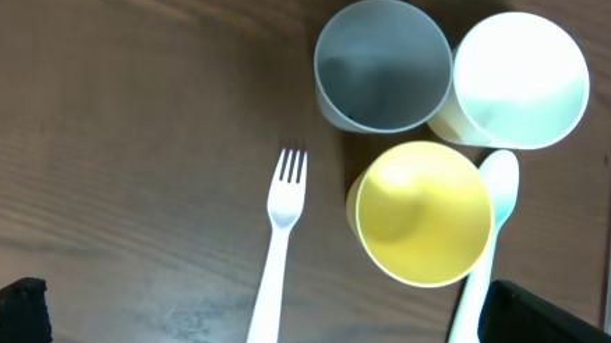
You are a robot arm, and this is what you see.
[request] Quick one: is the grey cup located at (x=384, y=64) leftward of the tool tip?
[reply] no
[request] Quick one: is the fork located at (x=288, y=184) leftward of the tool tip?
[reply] no
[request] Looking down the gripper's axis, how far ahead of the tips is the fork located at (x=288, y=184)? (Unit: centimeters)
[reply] around 20.8 centimeters
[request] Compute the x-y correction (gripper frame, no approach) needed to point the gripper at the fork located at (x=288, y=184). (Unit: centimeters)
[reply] right: 2.1 centimeters, then down: 9.7 centimeters
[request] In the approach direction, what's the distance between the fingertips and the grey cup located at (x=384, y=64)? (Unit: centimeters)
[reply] around 24.1 centimeters
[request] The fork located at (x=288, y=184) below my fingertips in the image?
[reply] no
